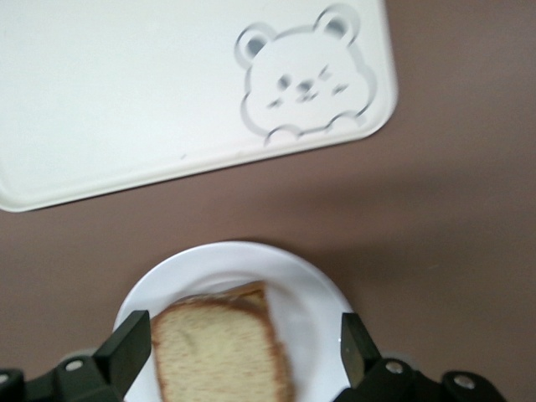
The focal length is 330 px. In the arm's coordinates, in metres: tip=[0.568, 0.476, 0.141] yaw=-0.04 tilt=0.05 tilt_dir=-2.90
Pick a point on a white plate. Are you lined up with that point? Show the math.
White plate: at (307, 305)
Spot straight below the gripper: (262, 253)
Offset right in the picture: about 0.040 m
Offset up in the picture: about -0.052 m
Picture right, in the arm's axes = (cos(yaw), sin(yaw)) = (cos(-0.04), sin(-0.04)) = (0.999, -0.040)
Picture up, in the arm's axes = (-sin(yaw), cos(yaw)) = (0.040, 0.999)
Move = offset right * picture right + offset up * picture up = 0.040 * (0.999, -0.040) + (-0.052) * (0.040, 0.999) = (0.038, -0.054) m
Target = tip + move = (0.568, 0.476) + (0.038, -0.054) = (0.606, 0.422) m
Distance to move = sqrt(0.038^2 + (-0.054)^2) = 0.066 m
Lined up (within 0.02 m)? 0.066 >= 0.02, so no
